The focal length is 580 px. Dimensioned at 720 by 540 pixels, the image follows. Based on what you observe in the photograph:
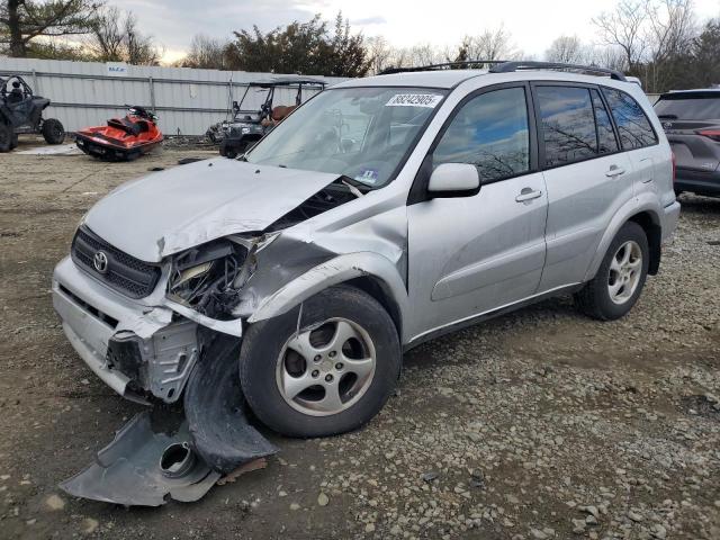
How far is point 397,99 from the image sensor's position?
364 cm

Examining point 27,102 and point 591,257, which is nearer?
point 591,257

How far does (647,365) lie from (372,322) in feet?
7.41

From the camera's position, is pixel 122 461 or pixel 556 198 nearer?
pixel 122 461

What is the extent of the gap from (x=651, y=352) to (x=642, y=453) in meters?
1.47

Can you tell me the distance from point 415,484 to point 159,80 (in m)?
21.1

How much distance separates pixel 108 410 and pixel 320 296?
141cm

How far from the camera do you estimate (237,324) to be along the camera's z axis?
8.32 ft

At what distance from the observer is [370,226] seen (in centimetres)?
295

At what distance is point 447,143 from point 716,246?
5708 mm

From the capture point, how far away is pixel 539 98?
3.90 metres

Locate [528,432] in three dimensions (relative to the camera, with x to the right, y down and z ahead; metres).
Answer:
(0.91, 0.88, 3.13)

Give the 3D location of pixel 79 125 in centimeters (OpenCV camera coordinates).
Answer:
(-981, -505, 2027)

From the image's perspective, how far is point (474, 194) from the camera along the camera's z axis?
3170mm

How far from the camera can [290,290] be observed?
2662 mm

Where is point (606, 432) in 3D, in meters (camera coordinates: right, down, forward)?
(1.34, 0.88, 3.15)

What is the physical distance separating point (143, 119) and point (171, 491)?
585 inches

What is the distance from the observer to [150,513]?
2443 mm

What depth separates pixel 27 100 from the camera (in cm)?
1611

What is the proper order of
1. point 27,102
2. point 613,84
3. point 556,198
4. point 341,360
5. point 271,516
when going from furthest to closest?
point 27,102
point 613,84
point 556,198
point 341,360
point 271,516

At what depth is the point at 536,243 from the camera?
3.74 m

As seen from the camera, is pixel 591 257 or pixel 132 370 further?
pixel 591 257

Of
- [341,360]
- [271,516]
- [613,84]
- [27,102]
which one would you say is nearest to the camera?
[271,516]
